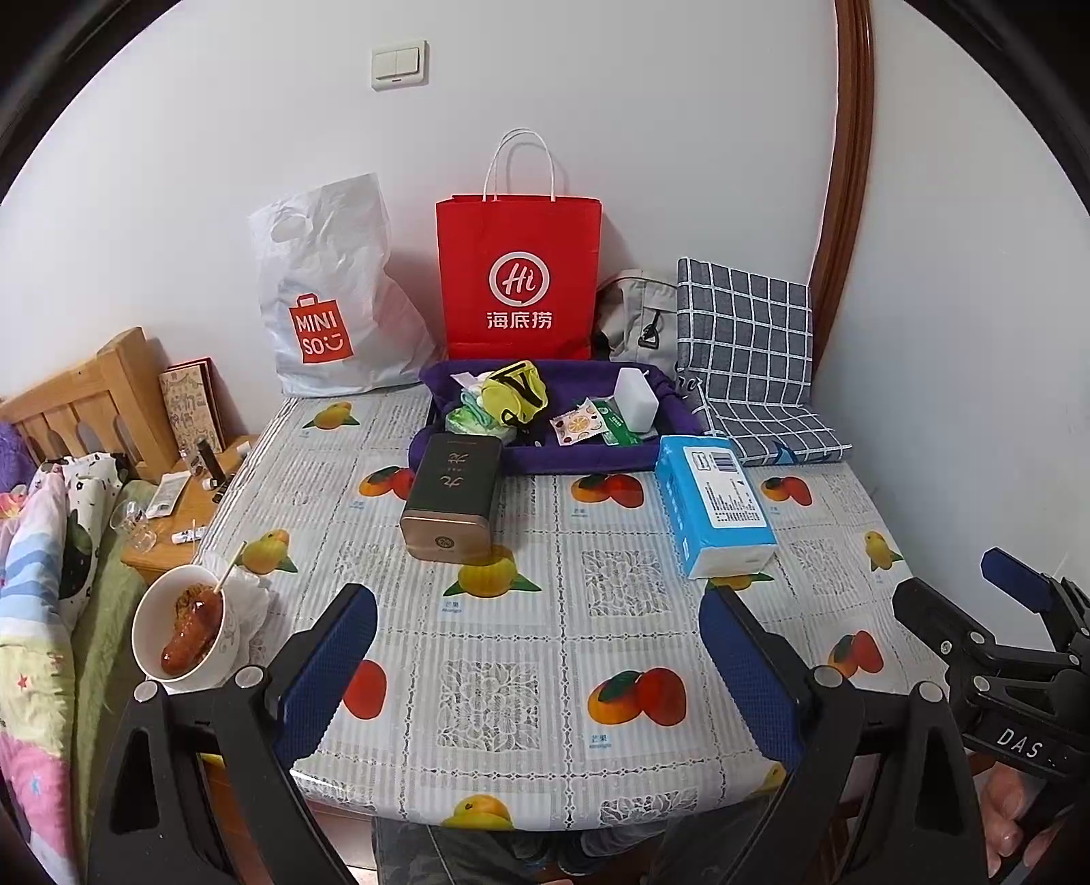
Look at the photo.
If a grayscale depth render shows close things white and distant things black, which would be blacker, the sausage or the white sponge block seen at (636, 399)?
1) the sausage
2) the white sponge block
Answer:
2
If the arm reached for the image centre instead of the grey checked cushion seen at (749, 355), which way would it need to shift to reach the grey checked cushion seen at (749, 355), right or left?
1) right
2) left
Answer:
1
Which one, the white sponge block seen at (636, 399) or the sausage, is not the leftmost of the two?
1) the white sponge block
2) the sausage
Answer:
1
